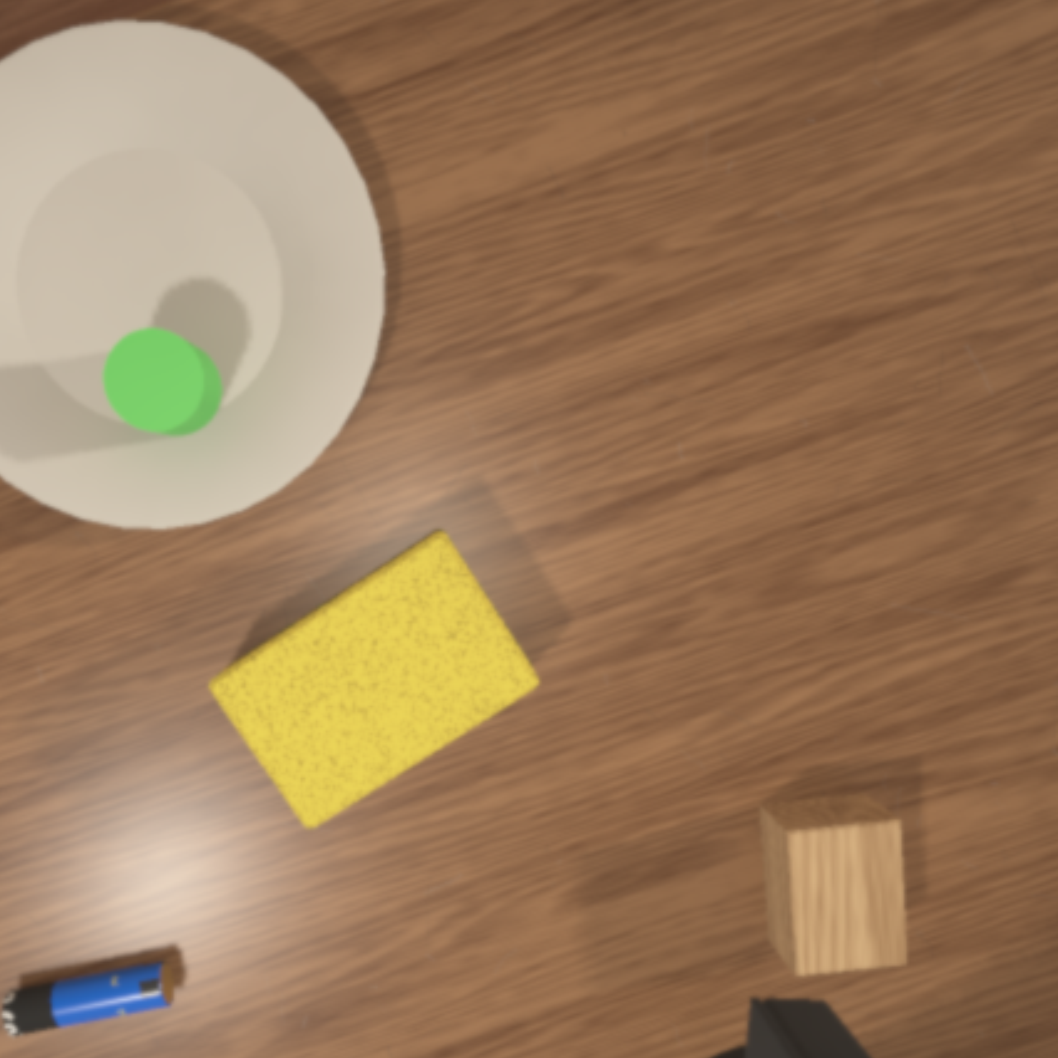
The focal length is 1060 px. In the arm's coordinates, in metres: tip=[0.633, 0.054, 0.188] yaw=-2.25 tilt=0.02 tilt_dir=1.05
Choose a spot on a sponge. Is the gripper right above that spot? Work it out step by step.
Sponge: pixel (373, 679)
Where the gripper would land: (392, 675)
Error right in the picture ≈ -0.006 m
Error up in the picture ≈ -0.002 m
Picture right, in the arm's axes = (cos(yaw), sin(yaw)) = (cos(-2.25), sin(-2.25)) = (-0.628, -0.778)
Picture up, in the arm's axes = (-sin(yaw), cos(yaw)) = (0.778, -0.628)
Move = error right × picture right + error up × picture up = -0.006 × (-0.628, -0.778) + (-0.002) × (0.778, -0.628) = (0.002, 0.006) m
Goal = tip + move = (0.633, 0.054) + (0.002, 0.006) = (0.635, 0.060) m
Length of the move = √(0.002² + 0.006²) = 0.006 m
Lined up (within 0.02 m)? 0.006 < 0.02, so yes
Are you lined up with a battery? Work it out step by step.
Battery: pixel (88, 999)
Where the gripper would land: (392, 675)
Error right in the picture ≈ -0.117 m
Error up in the picture ≈ -0.140 m
Picture right, in the arm's axes = (cos(yaw), sin(yaw)) = (cos(-2.25), sin(-2.25)) = (-0.628, -0.778)
Picture up, in the arm's axes = (-sin(yaw), cos(yaw)) = (0.778, -0.628)
Move = error right × picture right + error up × picture up = -0.117 × (-0.628, -0.778) + (-0.140) × (0.778, -0.628) = (-0.035, 0.179) m
Goal = tip + move = (0.633, 0.054) + (-0.035, 0.179) = (0.598, 0.233) m
Length of the move = √((-0.035)² + 0.179²) = 0.182 m
Lined up (within 0.02 m)? 0.182 ≥ 0.02, so no
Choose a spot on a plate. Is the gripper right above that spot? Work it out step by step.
Plate: pixel (130, 234)
Where the gripper would land: (392, 675)
Error right in the picture ≈ -0.104 m
Error up in the picture ≈ 0.154 m
Picture right, in the arm's axes = (cos(yaw), sin(yaw)) = (cos(-2.25), sin(-2.25)) = (-0.628, -0.778)
Picture up, in the arm's axes = (-sin(yaw), cos(yaw)) = (0.778, -0.628)
Move = error right × picture right + error up × picture up = -0.104 × (-0.628, -0.778) + 0.154 × (0.778, -0.628) = (0.185, -0.016) m
Goal = tip + move = (0.633, 0.054) + (0.185, -0.016) = (0.818, 0.038) m
Length of the move = √(0.185² + (-0.016)²) = 0.186 m
Lined up (within 0.02 m)? 0.186 ≥ 0.02, so no
